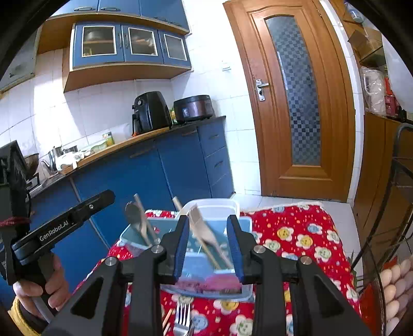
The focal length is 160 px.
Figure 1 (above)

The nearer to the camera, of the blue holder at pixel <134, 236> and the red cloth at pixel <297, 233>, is the blue holder.
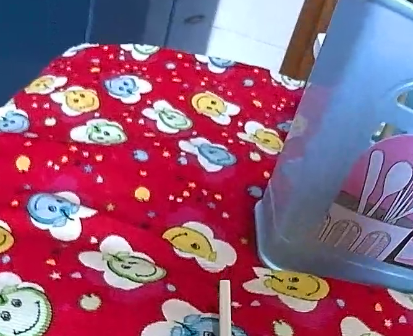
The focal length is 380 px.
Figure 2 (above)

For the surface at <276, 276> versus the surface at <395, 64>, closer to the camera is the surface at <395, 64>.
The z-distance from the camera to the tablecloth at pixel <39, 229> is 17.6 centimetres.
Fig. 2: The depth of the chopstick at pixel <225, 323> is 12.5 centimetres.
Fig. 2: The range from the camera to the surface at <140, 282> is 15.2 centimetres.
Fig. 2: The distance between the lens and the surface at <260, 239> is 19.9 centimetres.
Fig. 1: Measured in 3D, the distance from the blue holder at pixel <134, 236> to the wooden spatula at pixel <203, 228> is 12.5 centimetres.
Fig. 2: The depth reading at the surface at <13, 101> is 28.1 centimetres.
